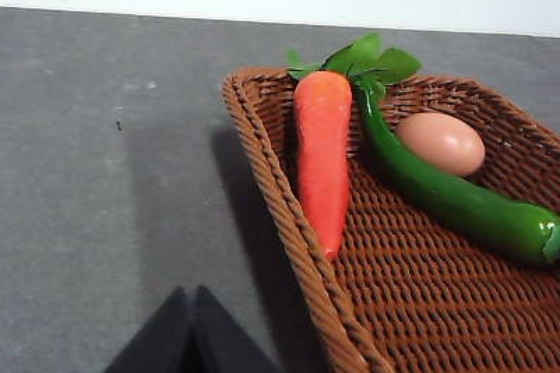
The estimate for the length of the egg is 57 mm.
In this image, the depth of the egg is roughly 412 mm.
Measured point to point, the long green pepper at column 454, row 200 and the egg at column 443, row 141 are 54 mm apart.
Of the long green pepper and the basket, the one with the larger depth is the long green pepper.
